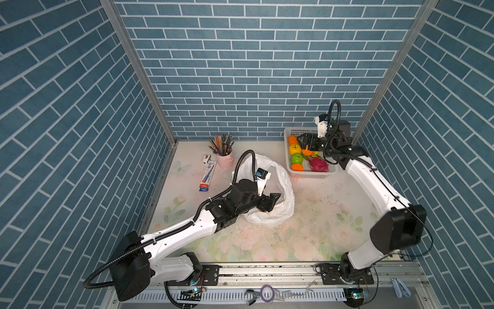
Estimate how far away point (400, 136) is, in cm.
87.6
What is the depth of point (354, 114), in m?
1.119
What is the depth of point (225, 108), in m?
1.078
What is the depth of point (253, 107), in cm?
107.8
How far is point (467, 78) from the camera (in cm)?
60.0
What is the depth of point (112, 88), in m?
0.737
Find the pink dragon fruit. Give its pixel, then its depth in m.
(317, 164), 1.022 m
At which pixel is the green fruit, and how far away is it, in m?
(297, 158), 1.061 m
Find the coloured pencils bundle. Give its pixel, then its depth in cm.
(218, 144), 103.0 cm
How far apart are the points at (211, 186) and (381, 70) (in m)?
1.037
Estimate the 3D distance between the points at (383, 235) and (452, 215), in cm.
39.6
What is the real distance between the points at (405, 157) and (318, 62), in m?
0.579
